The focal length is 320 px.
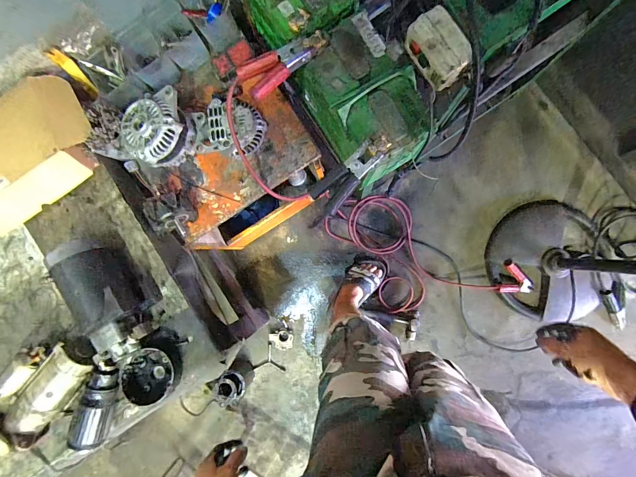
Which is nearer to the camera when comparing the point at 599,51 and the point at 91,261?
the point at 91,261

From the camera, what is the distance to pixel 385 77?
0.627 meters

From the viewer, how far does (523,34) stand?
46.2cm

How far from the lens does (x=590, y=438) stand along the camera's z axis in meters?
1.107

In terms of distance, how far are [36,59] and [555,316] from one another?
1.616 metres

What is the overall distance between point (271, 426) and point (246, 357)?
29.0cm

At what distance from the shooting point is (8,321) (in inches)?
29.32

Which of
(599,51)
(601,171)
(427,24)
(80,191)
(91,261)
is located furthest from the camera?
(601,171)

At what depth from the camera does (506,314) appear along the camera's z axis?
115.3cm

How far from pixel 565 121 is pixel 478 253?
55.9 centimetres

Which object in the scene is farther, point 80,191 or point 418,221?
point 418,221

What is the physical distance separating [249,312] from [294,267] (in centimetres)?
25.6

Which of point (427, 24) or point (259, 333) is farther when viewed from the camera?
point (259, 333)

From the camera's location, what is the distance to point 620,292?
3.587 feet

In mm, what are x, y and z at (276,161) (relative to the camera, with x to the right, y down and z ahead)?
(-102, -190, 782)

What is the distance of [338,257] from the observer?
1.225 m

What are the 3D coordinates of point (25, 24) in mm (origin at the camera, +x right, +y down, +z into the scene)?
(-579, -424, 627)

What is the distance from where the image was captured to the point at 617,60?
0.931 meters

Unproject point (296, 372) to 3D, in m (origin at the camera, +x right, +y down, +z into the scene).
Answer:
(-0.082, 0.525, 1.241)

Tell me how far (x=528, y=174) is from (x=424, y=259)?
0.490 metres

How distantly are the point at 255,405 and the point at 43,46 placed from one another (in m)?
1.248

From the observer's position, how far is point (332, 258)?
1.229 meters

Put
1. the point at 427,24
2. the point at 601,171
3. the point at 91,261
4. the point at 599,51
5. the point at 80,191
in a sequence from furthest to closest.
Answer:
the point at 601,171 > the point at 599,51 > the point at 80,191 > the point at 91,261 > the point at 427,24
